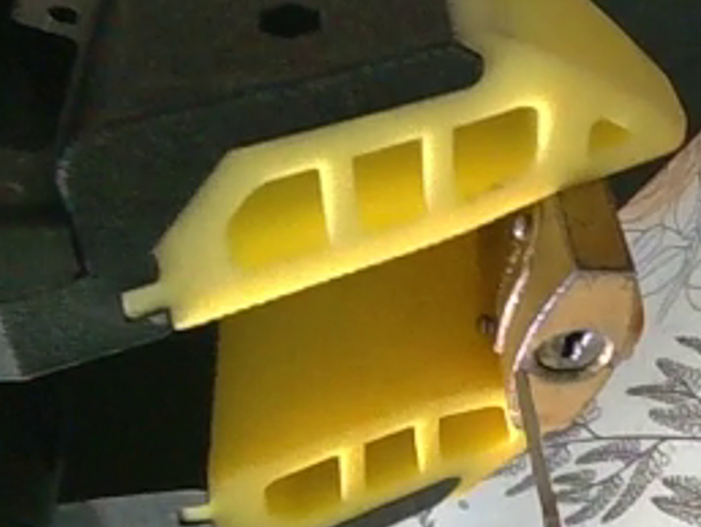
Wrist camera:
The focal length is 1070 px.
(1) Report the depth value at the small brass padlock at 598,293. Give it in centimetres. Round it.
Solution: Approximately 11 cm.
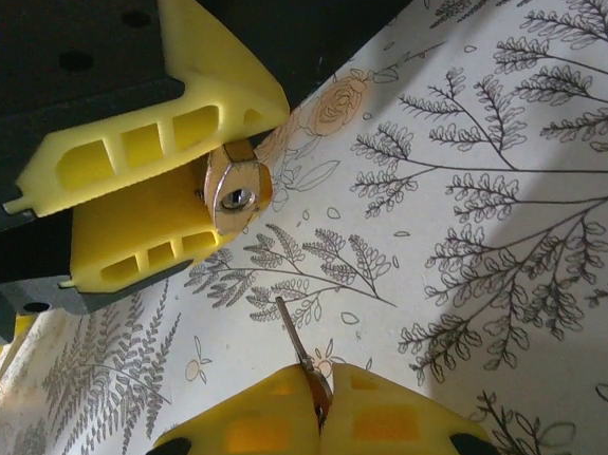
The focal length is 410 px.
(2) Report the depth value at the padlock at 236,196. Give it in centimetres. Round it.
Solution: Approximately 11 cm.
